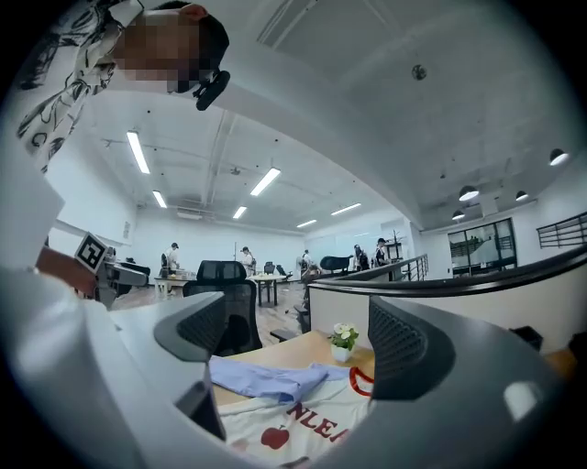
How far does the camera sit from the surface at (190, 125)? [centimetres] about 178.8 centimetres
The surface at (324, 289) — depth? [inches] about 25.9 inches
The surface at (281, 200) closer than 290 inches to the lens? yes
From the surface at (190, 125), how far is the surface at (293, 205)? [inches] about 175.5 inches
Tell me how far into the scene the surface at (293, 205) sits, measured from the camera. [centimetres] about 574.2 centimetres
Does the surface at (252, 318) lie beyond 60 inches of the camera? no
